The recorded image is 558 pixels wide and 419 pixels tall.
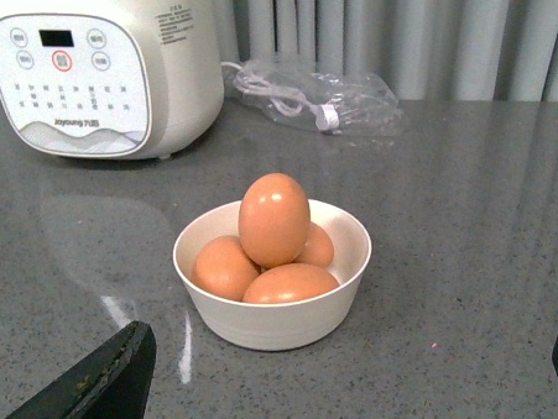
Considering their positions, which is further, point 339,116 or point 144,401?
point 339,116

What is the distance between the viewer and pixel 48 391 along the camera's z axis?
7.9 cm

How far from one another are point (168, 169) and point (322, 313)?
11.75 inches

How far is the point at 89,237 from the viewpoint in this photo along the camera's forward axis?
1.316ft

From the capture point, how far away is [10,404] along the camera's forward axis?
256 millimetres

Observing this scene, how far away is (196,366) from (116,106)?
28.0 centimetres

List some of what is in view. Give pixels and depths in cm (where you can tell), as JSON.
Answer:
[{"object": "white bowl", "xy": [267, 324], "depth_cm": 25.7}, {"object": "cable", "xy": [318, 103]}]

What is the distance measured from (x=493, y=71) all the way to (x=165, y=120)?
0.485 metres

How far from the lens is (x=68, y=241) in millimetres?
397

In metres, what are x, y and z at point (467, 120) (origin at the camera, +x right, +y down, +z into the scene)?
(0.243, -0.115, 0.626)

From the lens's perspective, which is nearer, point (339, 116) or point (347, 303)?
point (347, 303)

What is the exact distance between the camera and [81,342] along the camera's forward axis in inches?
11.57

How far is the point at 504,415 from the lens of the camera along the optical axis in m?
0.234

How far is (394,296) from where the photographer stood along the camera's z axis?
0.320 m

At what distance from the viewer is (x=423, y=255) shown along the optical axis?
14.17 inches

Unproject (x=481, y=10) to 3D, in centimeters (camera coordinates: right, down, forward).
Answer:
(27.7, -27.2, 66.3)

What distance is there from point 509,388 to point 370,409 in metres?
0.075

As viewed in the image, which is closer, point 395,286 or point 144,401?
point 144,401
